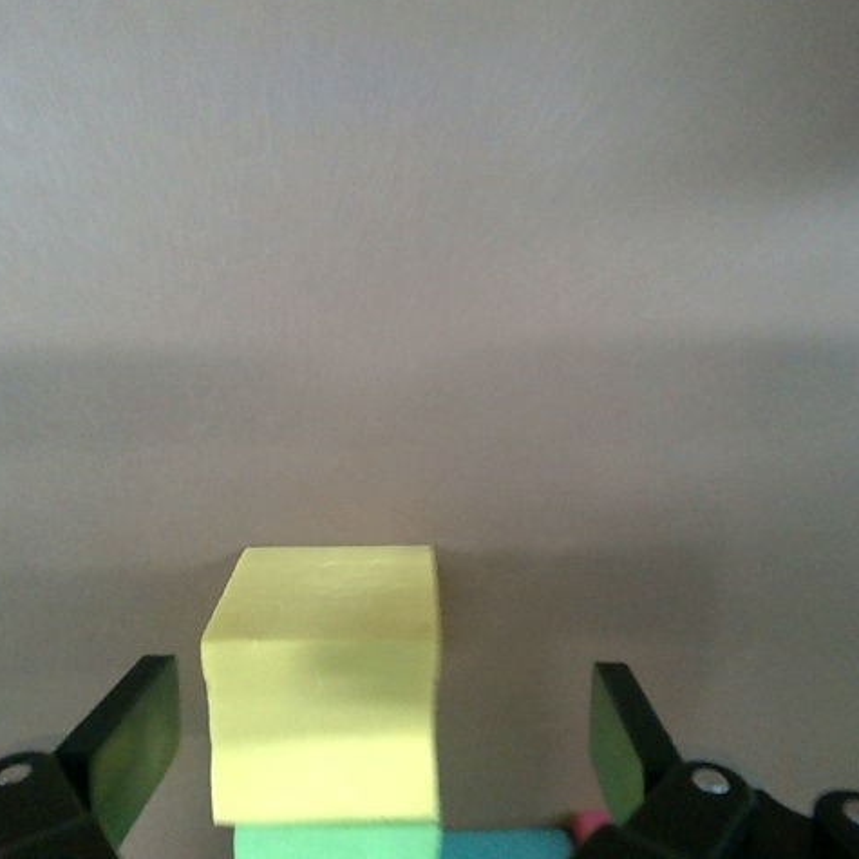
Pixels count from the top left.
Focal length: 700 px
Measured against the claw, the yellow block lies left.
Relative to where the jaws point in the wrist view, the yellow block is 0.7 centimeters up.
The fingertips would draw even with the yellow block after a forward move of 1.9 centimeters.
